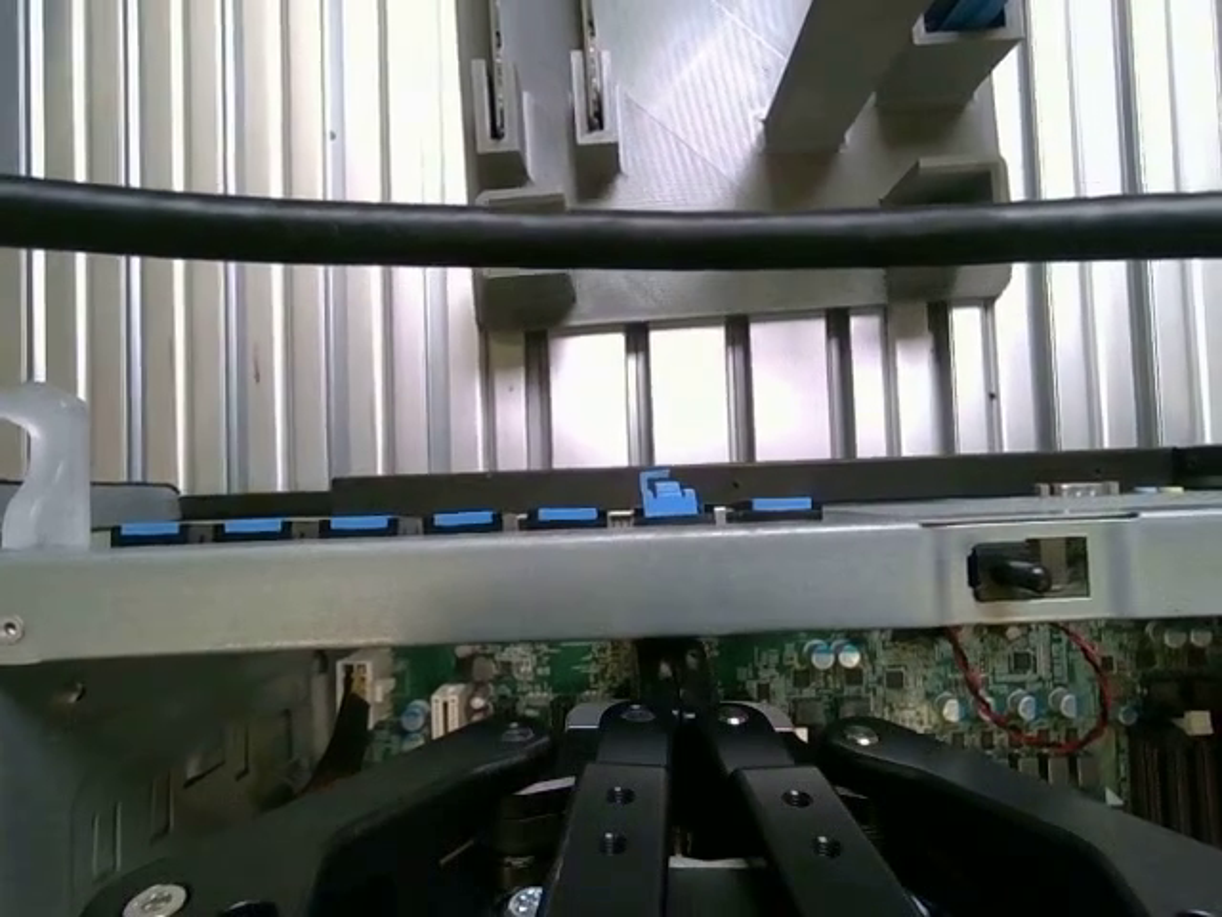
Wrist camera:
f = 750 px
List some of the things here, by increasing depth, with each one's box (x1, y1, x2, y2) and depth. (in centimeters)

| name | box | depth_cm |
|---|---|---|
| metal server chassis | [0, 491, 1222, 665] | 12.0 |
| blue plastic clip | [537, 506, 600, 523] | 14.0 |
| blue plastic clip | [118, 522, 181, 539] | 14.1 |
| blue plastic clip | [433, 510, 496, 529] | 14.3 |
| blue plastic clip | [223, 518, 284, 535] | 14.4 |
| white plastic hook | [0, 382, 92, 550] | 14.9 |
| blue plastic clip | [640, 470, 701, 520] | 15.3 |
| red wire | [947, 623, 1111, 755] | 26.4 |
| green circuit board | [370, 621, 1222, 799] | 26.7 |

